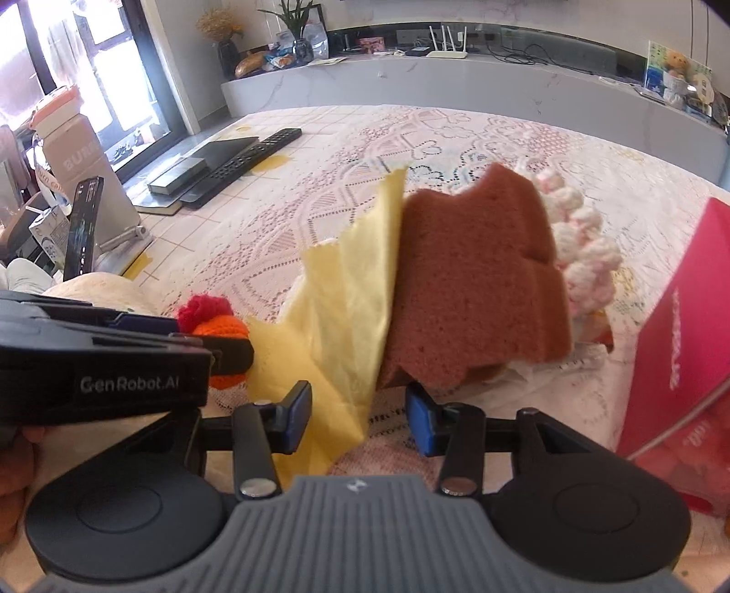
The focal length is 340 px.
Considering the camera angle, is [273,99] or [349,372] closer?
[349,372]

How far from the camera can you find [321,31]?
1.582 meters

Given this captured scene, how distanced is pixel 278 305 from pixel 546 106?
5.285ft

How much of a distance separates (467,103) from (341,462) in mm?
1724

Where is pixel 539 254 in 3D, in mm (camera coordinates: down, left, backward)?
(-17, -55, -95)

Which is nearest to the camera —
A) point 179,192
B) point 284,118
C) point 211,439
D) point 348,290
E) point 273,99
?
point 211,439

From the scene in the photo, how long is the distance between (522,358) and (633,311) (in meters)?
0.187

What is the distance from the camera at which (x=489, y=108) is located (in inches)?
53.74

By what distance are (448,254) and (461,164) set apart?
0.957 ft

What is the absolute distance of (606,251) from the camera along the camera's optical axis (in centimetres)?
13.3

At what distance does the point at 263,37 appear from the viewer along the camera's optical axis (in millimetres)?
1737

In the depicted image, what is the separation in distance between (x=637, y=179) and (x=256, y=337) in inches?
18.07

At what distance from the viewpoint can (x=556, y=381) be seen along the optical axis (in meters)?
0.179

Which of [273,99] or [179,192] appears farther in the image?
[273,99]

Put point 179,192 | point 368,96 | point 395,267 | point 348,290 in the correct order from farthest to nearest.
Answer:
1. point 368,96
2. point 179,192
3. point 348,290
4. point 395,267

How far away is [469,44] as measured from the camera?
1.312m

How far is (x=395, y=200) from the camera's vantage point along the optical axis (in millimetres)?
127

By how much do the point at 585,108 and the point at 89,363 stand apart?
1755mm

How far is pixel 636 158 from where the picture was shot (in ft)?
1.103

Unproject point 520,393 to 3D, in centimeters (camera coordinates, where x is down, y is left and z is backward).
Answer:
(4.9, -9.2, -17.8)

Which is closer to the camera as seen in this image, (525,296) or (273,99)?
(525,296)

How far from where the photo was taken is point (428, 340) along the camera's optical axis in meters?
0.125

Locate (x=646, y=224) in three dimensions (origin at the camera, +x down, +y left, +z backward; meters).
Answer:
(-0.086, -0.293, -0.251)
